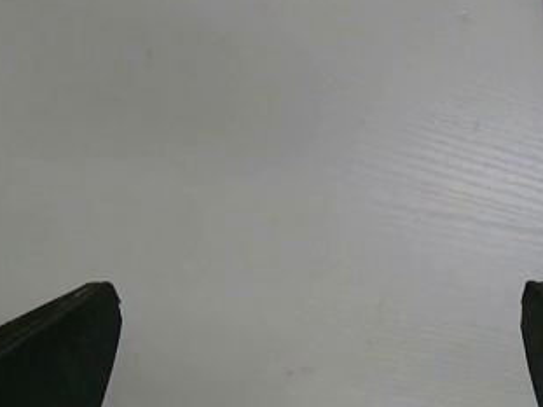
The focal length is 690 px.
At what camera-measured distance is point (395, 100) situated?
0.331m

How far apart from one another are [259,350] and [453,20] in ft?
0.613

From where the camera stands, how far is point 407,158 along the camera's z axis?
1.079ft

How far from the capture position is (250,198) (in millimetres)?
328

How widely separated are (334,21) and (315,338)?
0.153 metres

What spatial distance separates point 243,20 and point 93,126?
0.087 m

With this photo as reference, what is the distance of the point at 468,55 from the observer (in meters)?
0.333

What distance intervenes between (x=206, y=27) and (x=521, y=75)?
0.513ft

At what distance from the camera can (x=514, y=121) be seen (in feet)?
1.083

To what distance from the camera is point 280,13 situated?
1.098ft

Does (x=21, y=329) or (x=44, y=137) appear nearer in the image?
(x=21, y=329)

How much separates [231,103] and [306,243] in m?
0.076

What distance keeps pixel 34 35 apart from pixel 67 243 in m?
0.099

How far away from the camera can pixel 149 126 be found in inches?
13.01

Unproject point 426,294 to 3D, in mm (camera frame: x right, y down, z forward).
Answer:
(75, 44, 323)

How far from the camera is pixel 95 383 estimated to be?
0.466 ft

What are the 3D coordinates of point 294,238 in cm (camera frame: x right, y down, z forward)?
(1.1, 1.7, 32.6)

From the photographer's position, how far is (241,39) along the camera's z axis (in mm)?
334

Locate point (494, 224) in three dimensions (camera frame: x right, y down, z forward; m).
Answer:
(0.110, 0.010, 0.326)

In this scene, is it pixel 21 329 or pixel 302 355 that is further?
pixel 302 355
